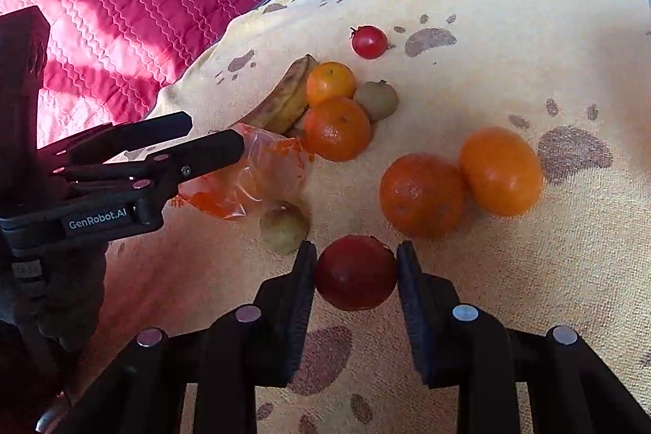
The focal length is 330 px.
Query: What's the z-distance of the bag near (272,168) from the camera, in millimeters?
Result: The camera is 177 mm from the bag near (272,168).
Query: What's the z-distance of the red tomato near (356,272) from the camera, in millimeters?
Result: The camera is 107 mm from the red tomato near (356,272).
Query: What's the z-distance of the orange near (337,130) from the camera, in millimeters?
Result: The camera is 187 mm from the orange near (337,130).
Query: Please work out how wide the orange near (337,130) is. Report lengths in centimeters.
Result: Probably around 4 cm.
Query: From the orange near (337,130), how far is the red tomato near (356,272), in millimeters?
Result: 98 mm or so.
